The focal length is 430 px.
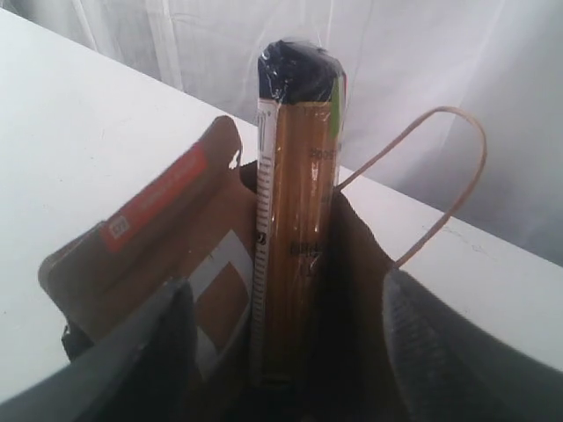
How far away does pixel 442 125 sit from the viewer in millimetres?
626

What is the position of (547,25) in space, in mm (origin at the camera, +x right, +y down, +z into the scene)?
(292, -182, 477)

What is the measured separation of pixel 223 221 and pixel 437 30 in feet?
1.45

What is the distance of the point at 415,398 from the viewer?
0.10 metres

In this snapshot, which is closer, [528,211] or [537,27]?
[537,27]

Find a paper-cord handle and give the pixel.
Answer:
[481, 159]

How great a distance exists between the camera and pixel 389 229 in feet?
2.00

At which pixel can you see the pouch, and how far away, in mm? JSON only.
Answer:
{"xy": [159, 238], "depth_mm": 204}

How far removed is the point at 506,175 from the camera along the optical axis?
24.55 inches

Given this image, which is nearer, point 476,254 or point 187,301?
point 187,301

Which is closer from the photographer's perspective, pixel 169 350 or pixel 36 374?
pixel 169 350

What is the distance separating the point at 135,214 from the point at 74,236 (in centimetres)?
43.5

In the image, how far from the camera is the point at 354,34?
0.62m

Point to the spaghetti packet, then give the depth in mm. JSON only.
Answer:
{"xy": [299, 202], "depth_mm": 254}

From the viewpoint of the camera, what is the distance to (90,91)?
758 mm

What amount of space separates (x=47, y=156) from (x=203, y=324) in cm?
54.4

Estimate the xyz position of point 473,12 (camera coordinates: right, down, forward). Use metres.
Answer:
(0.227, -0.211, 0.515)

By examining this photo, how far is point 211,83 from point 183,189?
71.2cm

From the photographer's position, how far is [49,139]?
678mm

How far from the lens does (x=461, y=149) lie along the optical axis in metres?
0.63
